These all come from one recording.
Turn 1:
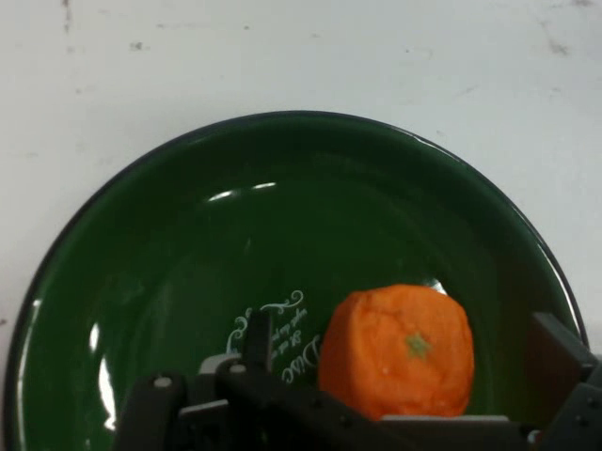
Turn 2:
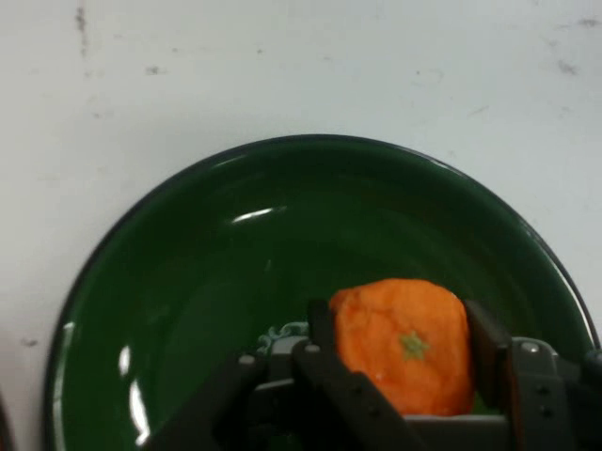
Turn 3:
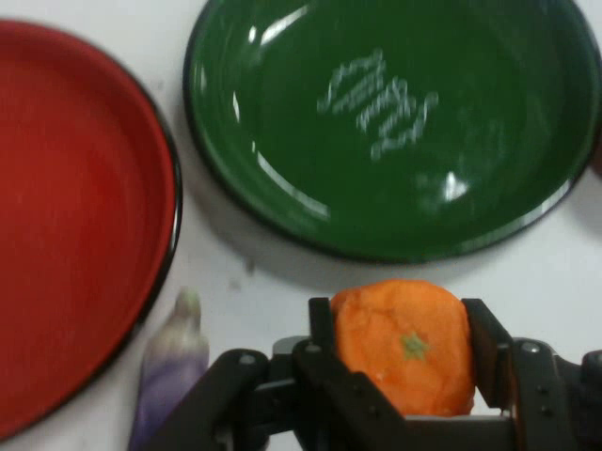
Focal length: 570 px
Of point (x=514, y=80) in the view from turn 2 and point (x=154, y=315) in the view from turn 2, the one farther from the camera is point (x=514, y=80) in the view from turn 2.
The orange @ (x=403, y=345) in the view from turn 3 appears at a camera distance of 15.6 centimeters.
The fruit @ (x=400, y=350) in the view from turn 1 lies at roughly 20.3 centimeters from the camera.
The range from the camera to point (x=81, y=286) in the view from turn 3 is 29.1 centimeters.
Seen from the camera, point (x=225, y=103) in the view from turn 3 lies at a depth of 31.2 centimeters.
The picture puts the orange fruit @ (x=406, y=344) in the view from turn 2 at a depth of 15.7 centimeters.
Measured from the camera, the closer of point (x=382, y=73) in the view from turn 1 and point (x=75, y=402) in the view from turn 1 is point (x=75, y=402) in the view from turn 1.
